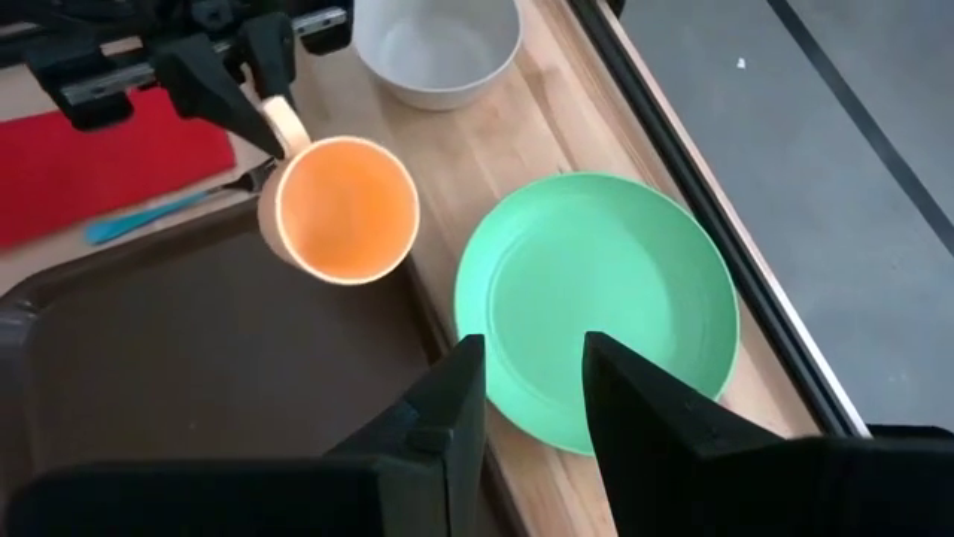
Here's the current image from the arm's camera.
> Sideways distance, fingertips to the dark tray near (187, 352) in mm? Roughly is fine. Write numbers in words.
Left: two hundred seventy millimetres.
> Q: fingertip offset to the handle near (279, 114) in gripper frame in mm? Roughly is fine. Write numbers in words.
Left: one hundred thirty millimetres, up: forty-two millimetres, forward: one hundred ninety-four millimetres.
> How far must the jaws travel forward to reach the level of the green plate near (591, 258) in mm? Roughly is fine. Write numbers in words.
Three hundred forty-five millimetres.
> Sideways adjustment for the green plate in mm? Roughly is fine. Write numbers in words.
Right: ninety-one millimetres.
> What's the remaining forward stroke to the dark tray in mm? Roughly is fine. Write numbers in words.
Two hundred sixty-six millimetres.
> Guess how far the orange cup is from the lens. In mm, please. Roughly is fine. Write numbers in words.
Three hundred seven millimetres.
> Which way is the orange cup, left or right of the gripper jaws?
Left.
